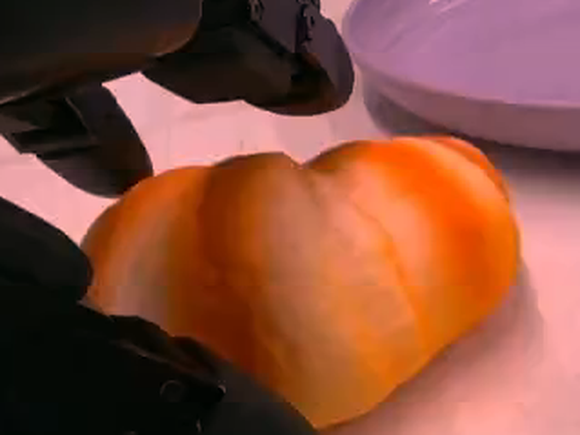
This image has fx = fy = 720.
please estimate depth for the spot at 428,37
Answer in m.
0.314 m

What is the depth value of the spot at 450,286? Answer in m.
0.147 m

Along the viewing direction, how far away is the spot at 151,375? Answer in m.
0.095 m

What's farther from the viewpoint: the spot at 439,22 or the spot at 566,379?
the spot at 439,22

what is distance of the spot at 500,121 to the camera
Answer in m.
0.215 m

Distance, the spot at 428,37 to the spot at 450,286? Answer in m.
0.191 m

